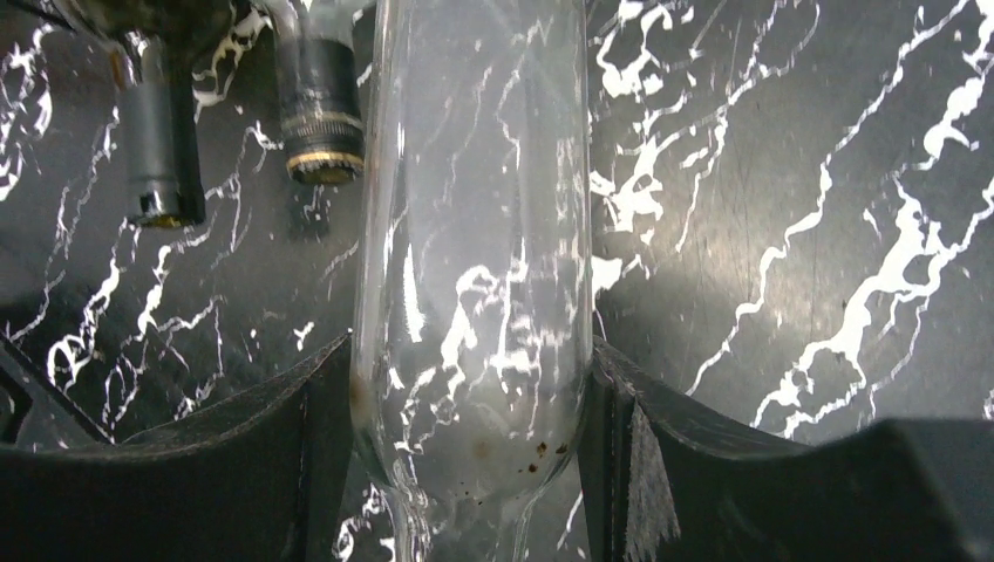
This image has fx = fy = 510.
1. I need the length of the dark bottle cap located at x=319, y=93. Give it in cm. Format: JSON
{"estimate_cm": 5.1}
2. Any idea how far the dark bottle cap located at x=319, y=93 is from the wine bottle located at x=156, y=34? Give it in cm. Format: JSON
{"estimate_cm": 9.6}
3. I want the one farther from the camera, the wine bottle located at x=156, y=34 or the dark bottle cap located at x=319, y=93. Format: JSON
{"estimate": "wine bottle"}
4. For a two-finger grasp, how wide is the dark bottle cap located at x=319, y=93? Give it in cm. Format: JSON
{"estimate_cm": 2.7}
